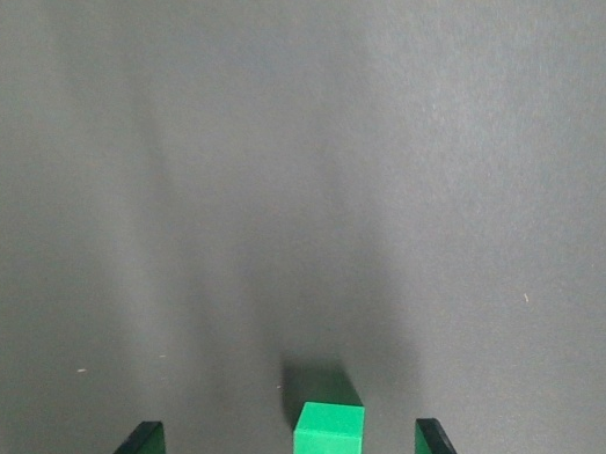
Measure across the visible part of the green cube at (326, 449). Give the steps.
Real span ≈ 3.5 cm
Endpoints: (293, 446), (360, 452)
Span in pixels = √((360 − 293)² + (452 − 446)²) = 67 px
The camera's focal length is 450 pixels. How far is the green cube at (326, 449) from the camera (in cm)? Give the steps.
Distance from the camera = focal length × real span / span in pixels = 450 × 3.5 / 67 = 23.5 cm
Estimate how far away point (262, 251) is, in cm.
24.9
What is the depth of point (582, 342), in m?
0.236
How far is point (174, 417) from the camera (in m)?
0.275
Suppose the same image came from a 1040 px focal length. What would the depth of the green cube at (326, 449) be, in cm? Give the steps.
Distance from the camera = focal length × real span / span in pixels = 1040 × 3.5 / 67 = 54.3 cm
